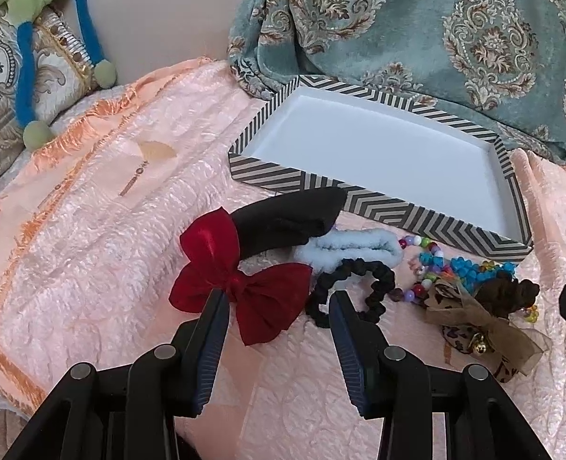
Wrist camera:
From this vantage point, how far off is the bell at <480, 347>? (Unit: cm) Approx. 17.3cm.
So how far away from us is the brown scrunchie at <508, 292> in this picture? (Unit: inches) Approx. 7.3in.
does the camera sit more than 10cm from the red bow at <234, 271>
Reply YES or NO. YES.
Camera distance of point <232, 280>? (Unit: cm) Approx. 20.1cm.
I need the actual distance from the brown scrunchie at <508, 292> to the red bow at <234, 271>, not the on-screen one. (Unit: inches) Approx. 8.9in.
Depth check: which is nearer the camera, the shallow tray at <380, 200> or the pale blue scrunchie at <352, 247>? The pale blue scrunchie.
